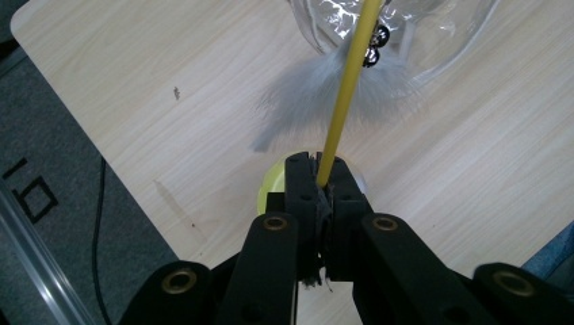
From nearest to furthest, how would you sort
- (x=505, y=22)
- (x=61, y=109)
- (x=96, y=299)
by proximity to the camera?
1. (x=505, y=22)
2. (x=96, y=299)
3. (x=61, y=109)

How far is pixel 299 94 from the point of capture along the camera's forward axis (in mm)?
332

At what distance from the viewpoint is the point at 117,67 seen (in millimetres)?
347

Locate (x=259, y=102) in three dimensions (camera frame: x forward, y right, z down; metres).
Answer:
(0.333, -0.032, -0.069)

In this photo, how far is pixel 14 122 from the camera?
1.01 m

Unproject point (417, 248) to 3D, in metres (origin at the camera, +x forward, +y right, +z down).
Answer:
(0.064, 0.029, 0.019)

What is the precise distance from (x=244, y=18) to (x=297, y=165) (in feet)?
0.93

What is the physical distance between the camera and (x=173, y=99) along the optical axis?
1.112ft

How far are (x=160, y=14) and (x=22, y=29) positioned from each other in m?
0.17

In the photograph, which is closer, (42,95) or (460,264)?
(460,264)

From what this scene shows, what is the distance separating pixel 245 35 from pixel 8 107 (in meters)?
1.14

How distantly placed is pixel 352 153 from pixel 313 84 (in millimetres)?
89

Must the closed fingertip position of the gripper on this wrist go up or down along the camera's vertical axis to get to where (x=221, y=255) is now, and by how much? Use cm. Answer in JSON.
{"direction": "down", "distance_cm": 9.3}

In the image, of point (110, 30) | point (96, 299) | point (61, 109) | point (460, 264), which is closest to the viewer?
point (460, 264)

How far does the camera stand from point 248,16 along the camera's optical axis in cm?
34.4

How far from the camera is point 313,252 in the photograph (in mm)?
89

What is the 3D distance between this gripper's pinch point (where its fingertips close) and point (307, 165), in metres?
0.01

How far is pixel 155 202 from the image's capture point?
328mm

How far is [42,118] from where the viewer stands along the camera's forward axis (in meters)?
1.01

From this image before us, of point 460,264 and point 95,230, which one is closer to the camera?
point 460,264

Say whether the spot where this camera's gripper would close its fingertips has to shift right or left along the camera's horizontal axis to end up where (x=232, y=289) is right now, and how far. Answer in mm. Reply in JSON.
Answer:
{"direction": "left", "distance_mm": 20}

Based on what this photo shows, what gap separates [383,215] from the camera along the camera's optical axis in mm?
79

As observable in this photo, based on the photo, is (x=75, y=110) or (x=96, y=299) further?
(x=96, y=299)

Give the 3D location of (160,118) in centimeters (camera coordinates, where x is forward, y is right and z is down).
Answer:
(33.7, -14.6, -5.1)

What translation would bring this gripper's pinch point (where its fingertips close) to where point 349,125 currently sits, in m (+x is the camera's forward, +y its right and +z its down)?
(0.212, 0.060, -0.049)

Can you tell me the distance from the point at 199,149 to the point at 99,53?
0.17 metres

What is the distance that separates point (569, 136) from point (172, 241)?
443 millimetres
